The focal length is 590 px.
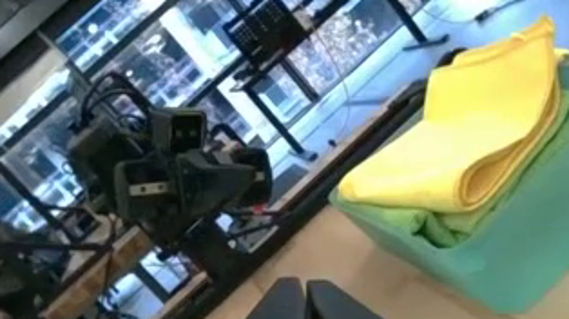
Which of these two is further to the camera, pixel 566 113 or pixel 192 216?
pixel 192 216

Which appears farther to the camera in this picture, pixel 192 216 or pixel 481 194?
pixel 192 216

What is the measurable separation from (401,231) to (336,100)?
400.4cm

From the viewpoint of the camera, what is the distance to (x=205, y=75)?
13.904 ft

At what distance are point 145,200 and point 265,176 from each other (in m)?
0.134

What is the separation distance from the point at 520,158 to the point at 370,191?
0.129 m

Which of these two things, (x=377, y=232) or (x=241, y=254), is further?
(x=241, y=254)

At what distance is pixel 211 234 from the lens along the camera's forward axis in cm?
74.8

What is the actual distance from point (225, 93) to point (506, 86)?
3.884m

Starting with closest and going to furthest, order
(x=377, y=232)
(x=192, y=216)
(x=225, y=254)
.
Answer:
1. (x=377, y=232)
2. (x=192, y=216)
3. (x=225, y=254)

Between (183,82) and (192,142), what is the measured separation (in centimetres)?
368.3

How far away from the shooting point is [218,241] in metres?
0.753

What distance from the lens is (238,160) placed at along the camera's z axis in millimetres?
644

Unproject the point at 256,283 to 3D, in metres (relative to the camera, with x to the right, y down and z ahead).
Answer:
(-0.036, 0.155, 0.727)

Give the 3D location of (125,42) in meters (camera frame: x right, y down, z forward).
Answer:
(-1.105, -0.806, 4.123)

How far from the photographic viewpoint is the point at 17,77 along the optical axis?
3988 mm

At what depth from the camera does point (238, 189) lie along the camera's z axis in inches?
23.70

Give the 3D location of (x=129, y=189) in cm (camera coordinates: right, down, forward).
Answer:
(-15.5, 3.0, 58.1)

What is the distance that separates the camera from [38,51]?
4.001 metres

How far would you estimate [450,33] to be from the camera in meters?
4.474

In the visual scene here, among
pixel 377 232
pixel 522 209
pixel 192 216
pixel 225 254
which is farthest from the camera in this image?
pixel 225 254

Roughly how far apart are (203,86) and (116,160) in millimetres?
3695

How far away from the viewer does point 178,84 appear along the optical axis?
13.814 feet
